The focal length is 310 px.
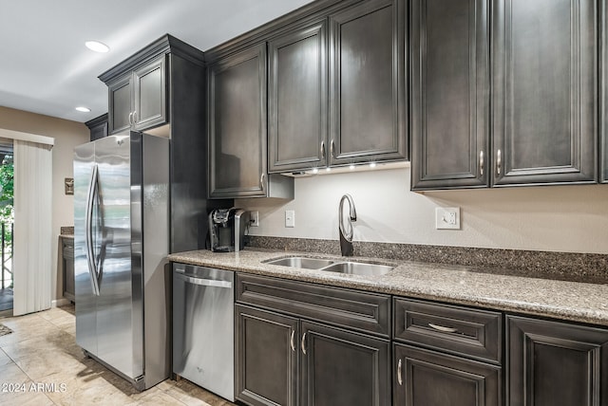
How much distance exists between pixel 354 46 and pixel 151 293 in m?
2.07

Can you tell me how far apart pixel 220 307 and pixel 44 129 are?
382 cm

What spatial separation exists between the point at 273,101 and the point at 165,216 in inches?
44.4

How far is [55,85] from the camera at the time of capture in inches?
122

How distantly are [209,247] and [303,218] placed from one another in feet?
2.60

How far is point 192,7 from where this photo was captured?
1.94 m

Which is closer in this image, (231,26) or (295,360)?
(295,360)

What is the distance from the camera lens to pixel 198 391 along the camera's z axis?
208 cm

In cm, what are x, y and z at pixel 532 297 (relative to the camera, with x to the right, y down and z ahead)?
(81, 33, 110)

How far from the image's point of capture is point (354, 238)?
213 cm

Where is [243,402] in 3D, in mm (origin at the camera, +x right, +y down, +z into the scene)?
(-365, 1208, 1869)

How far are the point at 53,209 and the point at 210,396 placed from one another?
11.5 feet

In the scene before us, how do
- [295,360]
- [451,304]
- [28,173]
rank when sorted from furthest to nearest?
[28,173]
[295,360]
[451,304]

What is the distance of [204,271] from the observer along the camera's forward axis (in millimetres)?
1991

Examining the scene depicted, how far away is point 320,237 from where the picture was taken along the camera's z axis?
90.0 inches

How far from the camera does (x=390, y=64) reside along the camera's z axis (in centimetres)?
168

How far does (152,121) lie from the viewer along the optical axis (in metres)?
2.39

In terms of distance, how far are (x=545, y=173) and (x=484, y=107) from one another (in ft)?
1.26

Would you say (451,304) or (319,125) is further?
(319,125)

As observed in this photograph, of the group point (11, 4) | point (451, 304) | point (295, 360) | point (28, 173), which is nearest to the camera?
point (451, 304)

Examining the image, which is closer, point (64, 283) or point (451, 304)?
point (451, 304)

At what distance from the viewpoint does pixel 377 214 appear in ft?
6.73

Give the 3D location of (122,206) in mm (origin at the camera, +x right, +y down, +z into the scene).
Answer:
(-1227, 22, 2086)
